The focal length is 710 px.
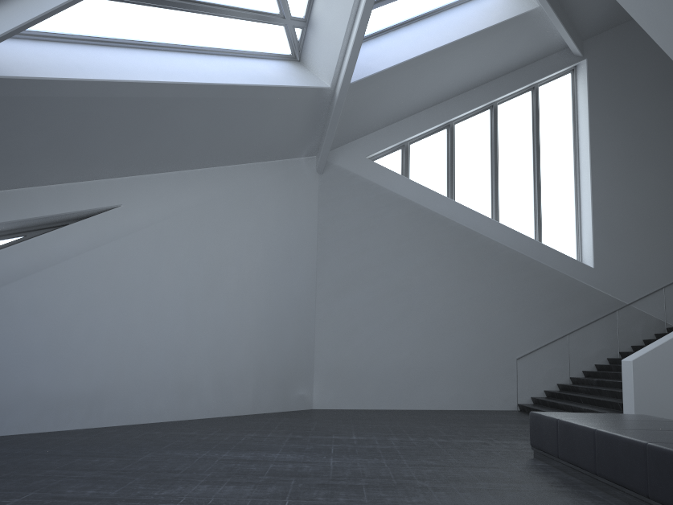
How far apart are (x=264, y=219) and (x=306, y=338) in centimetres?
305

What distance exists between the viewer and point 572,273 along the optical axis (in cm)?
1882

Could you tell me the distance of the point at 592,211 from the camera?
19252 mm

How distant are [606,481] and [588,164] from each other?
1428 cm

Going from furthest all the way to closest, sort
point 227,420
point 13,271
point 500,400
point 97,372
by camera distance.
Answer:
point 500,400 → point 227,420 → point 97,372 → point 13,271

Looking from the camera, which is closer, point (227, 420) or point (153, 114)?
point (153, 114)

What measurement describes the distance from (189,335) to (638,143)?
1383cm

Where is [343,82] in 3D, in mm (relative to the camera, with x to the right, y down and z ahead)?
(153, -3607, 15090)

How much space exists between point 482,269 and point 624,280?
4179 millimetres

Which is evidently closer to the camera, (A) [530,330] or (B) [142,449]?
(B) [142,449]

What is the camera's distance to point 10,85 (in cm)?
922

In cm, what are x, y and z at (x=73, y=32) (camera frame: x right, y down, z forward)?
(-401, -335, 1078)

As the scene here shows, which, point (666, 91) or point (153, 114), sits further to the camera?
point (666, 91)

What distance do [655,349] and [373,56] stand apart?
28.9 ft

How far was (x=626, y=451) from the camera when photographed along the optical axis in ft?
20.4

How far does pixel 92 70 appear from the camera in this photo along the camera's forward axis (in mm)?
10426

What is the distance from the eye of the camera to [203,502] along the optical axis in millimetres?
5809

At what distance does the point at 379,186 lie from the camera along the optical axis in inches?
694

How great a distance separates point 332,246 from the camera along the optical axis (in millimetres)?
17093

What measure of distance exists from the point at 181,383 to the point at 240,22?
6855mm

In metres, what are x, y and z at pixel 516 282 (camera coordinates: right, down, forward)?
(4.61, 0.77, 18.34)

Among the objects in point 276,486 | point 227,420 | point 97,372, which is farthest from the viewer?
point 227,420

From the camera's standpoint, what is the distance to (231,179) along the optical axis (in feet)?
47.5
